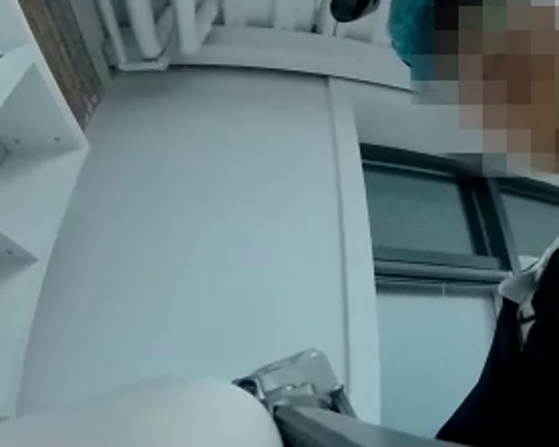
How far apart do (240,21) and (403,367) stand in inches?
70.25

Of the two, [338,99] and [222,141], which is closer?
[222,141]

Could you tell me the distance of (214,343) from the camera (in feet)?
2.637

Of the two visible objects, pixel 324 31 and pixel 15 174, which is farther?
pixel 324 31

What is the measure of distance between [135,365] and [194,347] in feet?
0.580

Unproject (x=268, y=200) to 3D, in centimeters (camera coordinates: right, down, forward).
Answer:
(-3.8, -8.2, 106.6)

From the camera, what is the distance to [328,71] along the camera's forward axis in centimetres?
141.9

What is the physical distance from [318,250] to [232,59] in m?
1.000

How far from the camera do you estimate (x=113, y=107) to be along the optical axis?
1.228m

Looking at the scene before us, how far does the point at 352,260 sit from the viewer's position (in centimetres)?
97.8

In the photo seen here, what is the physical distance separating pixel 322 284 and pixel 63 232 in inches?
35.37

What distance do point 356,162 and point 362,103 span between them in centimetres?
46.0

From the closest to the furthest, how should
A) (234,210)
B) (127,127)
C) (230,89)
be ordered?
(234,210) → (127,127) → (230,89)

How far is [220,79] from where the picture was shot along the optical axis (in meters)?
1.382

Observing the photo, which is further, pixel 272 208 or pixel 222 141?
pixel 222 141

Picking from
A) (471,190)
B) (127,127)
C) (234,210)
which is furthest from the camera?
(471,190)

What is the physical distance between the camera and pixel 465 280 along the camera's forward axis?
1342mm

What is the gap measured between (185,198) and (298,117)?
613mm

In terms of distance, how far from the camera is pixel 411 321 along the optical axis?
1247mm

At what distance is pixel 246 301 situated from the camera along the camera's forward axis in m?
0.879

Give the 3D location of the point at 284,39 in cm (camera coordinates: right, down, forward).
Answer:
(3.0, -89.8, 139.0)

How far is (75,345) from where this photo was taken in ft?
2.430

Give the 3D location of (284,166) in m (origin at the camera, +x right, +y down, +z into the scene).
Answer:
(0.019, -0.218, 1.153)
